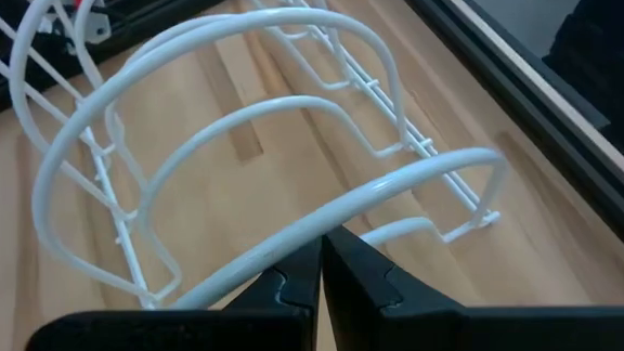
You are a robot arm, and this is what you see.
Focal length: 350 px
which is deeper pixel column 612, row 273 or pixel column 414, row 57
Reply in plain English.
Pixel column 414, row 57 is the farther one.

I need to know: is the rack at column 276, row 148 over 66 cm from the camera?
nope

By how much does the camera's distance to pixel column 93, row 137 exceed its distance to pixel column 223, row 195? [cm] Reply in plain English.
It's 5.0 cm farther away.

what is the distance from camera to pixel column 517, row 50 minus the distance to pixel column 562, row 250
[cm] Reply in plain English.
Around 4.9 cm deeper.

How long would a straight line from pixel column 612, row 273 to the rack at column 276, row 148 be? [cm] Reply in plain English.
23.9 cm

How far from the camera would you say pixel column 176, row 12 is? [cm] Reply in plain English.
About 36.7 cm from the camera.

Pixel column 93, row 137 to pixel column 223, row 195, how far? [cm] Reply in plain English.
Estimated: 16.1 cm.

